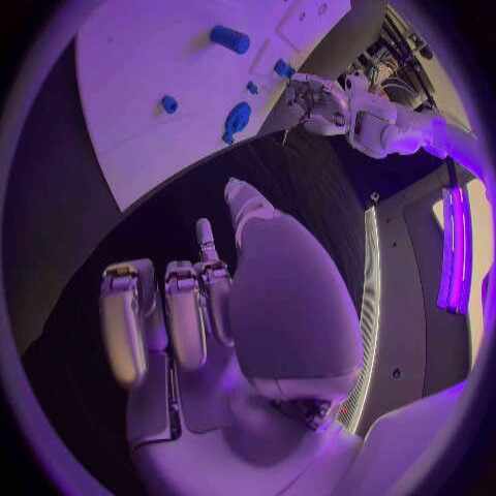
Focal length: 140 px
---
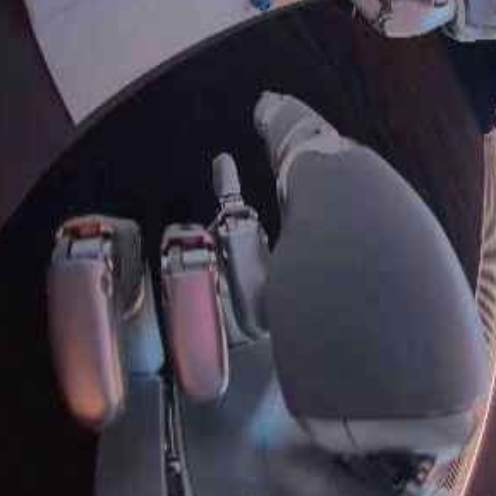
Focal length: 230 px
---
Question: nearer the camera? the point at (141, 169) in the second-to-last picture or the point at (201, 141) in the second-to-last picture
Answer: Going with the point at (141, 169) in the second-to-last picture.

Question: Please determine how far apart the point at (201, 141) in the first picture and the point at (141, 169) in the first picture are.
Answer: Estimated: 117 millimetres.

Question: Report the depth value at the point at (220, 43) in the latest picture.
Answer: 260 millimetres.

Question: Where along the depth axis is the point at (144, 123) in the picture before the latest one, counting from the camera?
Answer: Estimated at 101 millimetres.

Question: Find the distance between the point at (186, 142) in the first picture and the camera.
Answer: 191 millimetres from the camera.

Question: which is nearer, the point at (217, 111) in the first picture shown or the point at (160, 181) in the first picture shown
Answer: The point at (217, 111) in the first picture shown is closest.

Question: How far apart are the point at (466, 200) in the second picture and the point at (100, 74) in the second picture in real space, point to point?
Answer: The distance is about 2087 millimetres.

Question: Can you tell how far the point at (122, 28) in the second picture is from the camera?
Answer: Estimated at 133 millimetres.

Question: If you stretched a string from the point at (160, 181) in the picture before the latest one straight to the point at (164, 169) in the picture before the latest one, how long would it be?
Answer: Somewhere around 24 millimetres.

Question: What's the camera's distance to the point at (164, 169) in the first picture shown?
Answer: 195 millimetres from the camera.

